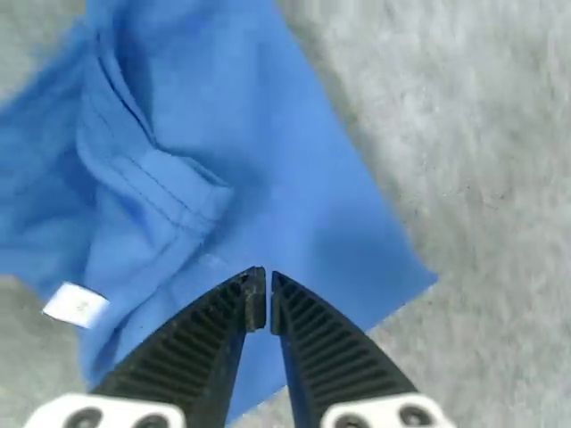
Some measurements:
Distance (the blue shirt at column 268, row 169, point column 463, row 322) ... 5.0in
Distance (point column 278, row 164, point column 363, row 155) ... 1.5in
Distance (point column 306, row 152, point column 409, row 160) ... 1.8in
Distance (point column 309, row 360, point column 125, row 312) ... 5.0in
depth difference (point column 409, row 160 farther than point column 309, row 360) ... 3.4in
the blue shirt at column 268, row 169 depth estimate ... 7.0in
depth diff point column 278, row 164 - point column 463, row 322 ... -1.2in
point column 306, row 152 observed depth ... 6.9in
